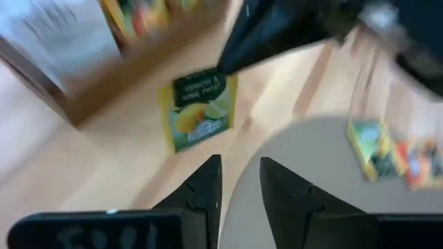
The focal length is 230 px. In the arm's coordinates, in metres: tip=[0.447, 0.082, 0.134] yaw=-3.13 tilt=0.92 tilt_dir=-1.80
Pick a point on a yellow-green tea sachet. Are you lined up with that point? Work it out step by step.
Yellow-green tea sachet: at (199, 111)
Going straight down, the gripper lands at: (196, 209)
Gap right in the image ~ -0.017 m
Gap up in the image ~ 0.055 m
Image right, in the arm's axes = (cos(yaw), sin(yaw)) = (cos(-3.13), sin(-3.13)) = (-1.000, -0.012)
Image up, in the arm's axes = (-sin(yaw), cos(yaw)) = (0.012, -1.000)
Move = gap right * image right + gap up * image up = -0.017 * (-1.000, -0.012) + 0.055 * (0.012, -1.000) = (0.018, -0.055) m
Target = tip + move = (0.447, 0.082) + (0.018, -0.055) = (0.465, 0.027) m
Length of the move = sqrt(0.018**2 + (-0.055)**2) = 0.058 m
Lined up (within 0.02 m)? 0.058 >= 0.02, so no
